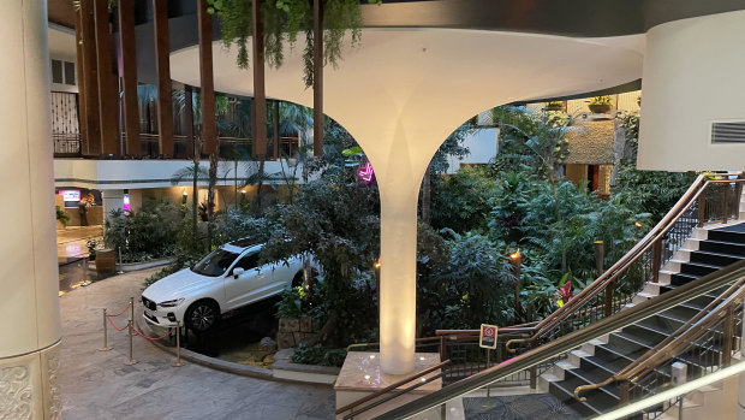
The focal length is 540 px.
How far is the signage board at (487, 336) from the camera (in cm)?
645.7
